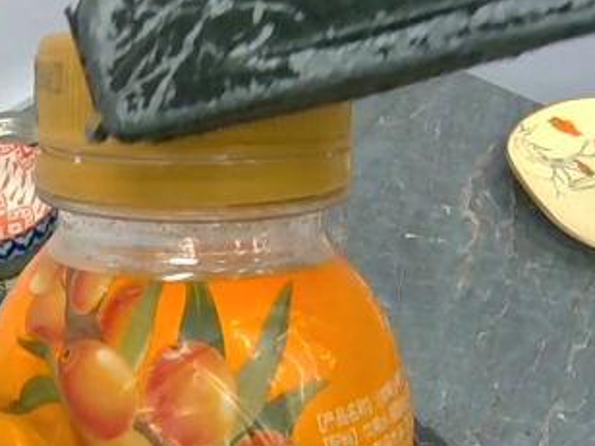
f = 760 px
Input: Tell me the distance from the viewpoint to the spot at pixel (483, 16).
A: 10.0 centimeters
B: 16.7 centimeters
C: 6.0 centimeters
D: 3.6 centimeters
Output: C
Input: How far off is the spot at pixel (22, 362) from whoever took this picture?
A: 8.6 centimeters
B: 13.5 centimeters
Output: A
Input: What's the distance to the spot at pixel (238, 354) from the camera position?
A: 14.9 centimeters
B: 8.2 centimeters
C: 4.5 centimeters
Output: B
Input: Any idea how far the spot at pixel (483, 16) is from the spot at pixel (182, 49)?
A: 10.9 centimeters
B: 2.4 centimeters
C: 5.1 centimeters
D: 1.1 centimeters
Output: B
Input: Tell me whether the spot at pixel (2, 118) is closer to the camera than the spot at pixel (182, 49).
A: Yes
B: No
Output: B
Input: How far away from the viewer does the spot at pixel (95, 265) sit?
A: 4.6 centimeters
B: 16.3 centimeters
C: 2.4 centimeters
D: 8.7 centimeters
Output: D
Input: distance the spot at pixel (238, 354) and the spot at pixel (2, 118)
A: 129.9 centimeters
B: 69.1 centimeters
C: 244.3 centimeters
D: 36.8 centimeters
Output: B
